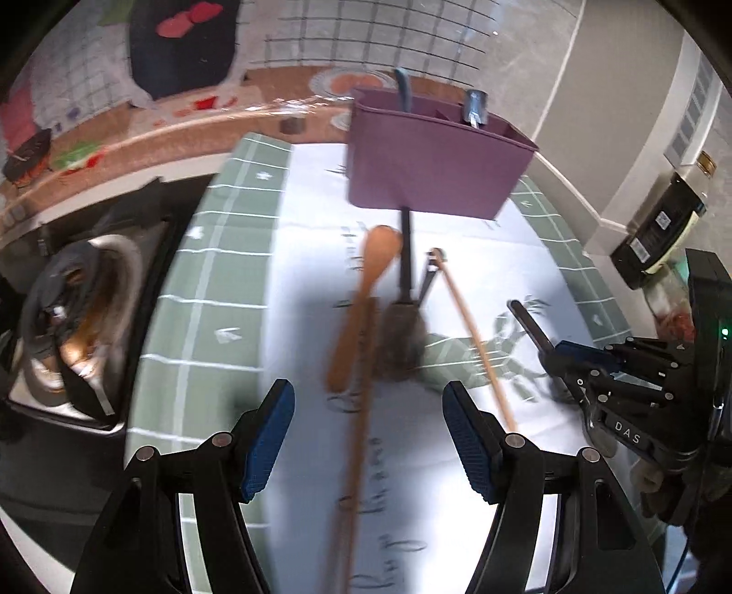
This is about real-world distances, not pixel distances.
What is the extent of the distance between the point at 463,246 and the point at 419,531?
239 millimetres

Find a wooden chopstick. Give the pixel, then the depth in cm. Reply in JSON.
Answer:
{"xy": [475, 338], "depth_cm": 19.9}

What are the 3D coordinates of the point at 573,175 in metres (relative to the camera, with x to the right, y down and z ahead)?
(0.311, -0.201, 0.302)

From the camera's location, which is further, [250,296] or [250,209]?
[250,209]

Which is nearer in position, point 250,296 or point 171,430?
point 171,430

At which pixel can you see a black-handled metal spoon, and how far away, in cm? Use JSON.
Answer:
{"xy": [403, 329], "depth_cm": 19.4}

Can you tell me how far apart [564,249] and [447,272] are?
19.7 cm

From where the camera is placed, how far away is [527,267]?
25.7cm

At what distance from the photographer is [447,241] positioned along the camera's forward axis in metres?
0.254

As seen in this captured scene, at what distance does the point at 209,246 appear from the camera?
19.7cm

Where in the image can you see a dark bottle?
(659,233)

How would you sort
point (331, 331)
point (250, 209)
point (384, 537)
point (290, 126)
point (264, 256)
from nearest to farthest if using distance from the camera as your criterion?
point (384, 537), point (331, 331), point (264, 256), point (250, 209), point (290, 126)

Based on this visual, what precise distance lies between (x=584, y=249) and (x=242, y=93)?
0.505m

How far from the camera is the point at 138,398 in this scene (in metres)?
0.118

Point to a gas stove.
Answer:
(69, 320)

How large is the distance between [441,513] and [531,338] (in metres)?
0.156

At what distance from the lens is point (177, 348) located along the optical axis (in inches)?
5.75

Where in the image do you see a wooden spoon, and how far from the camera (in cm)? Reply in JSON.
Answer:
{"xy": [366, 293], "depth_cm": 20.5}

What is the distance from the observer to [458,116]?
0.811 ft

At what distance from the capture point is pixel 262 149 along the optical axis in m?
0.291

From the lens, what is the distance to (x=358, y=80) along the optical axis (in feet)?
0.899

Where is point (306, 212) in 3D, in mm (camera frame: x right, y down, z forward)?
(-56, -90, 247)
